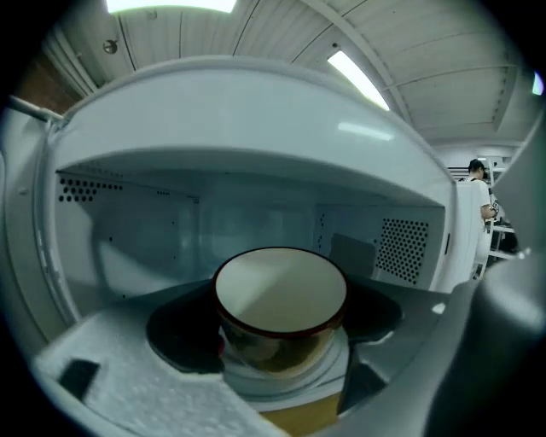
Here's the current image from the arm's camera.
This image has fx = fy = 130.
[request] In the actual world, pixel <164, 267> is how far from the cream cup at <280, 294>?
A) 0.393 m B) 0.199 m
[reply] B
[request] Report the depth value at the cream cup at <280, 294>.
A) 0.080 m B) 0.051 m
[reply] A
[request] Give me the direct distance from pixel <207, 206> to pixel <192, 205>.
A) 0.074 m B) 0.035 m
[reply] B
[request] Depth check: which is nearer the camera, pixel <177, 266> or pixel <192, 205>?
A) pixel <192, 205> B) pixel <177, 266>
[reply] B
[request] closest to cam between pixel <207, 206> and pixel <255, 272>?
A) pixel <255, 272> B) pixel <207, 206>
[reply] A
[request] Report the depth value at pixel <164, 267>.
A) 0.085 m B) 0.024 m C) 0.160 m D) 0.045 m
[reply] C
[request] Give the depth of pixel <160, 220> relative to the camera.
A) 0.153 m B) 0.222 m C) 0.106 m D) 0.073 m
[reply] A
